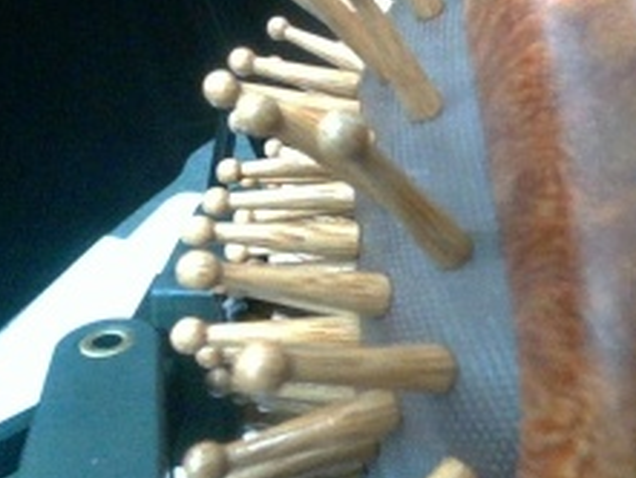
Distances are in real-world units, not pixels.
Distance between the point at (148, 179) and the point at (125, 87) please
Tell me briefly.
Around 0.20 m.

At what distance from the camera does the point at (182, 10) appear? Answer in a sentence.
The camera is 1.32 m from the point at (182, 10).

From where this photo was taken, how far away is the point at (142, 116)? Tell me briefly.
Close to 1.32 m.

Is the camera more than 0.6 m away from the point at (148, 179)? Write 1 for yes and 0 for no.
1

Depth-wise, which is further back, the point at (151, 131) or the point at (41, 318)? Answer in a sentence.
The point at (151, 131) is farther.

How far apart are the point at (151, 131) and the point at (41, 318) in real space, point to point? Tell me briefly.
Looks like 0.86 m.

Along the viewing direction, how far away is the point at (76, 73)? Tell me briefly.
Depth: 1.17 m.

